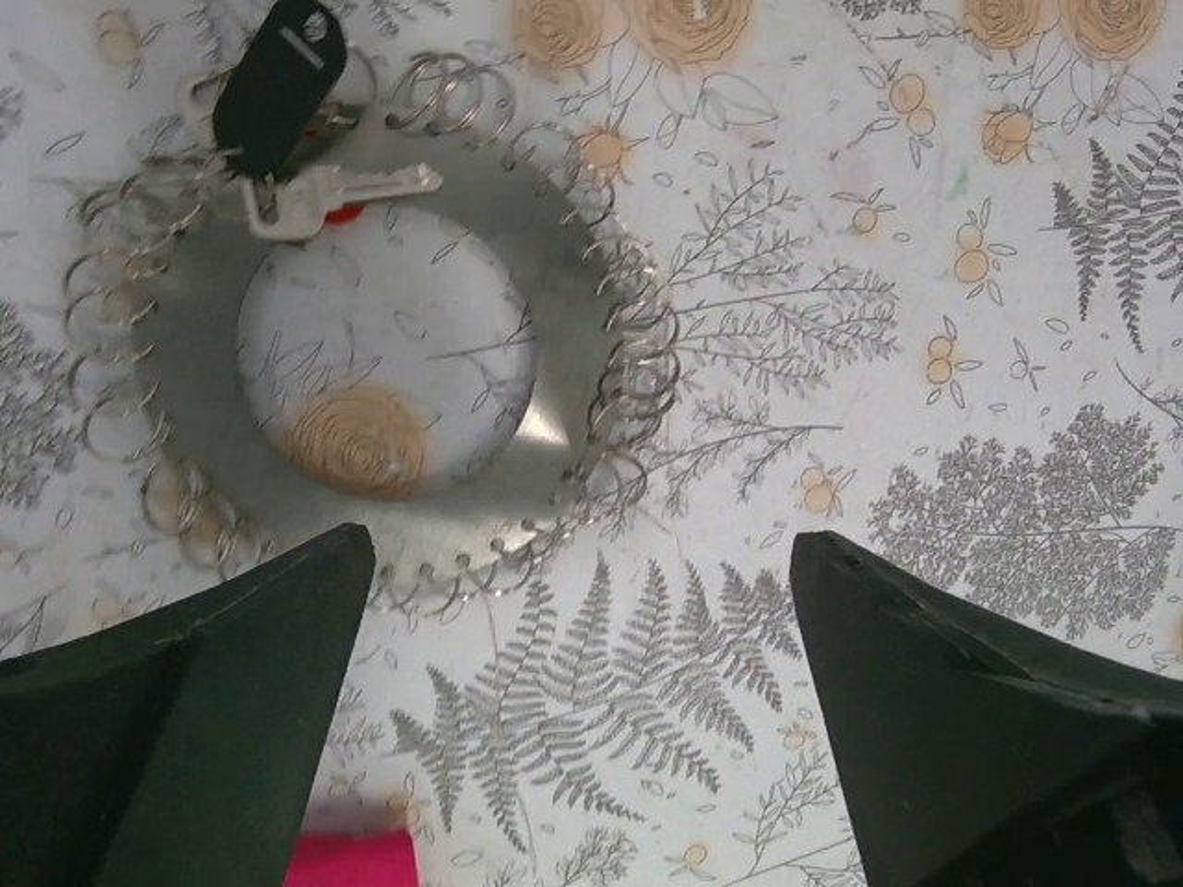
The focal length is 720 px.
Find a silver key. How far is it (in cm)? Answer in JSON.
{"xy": [352, 189], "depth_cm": 20.3}
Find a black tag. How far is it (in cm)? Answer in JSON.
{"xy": [278, 84], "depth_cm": 18.1}
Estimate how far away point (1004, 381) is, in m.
0.252
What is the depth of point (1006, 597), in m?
0.267
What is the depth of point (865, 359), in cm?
24.2
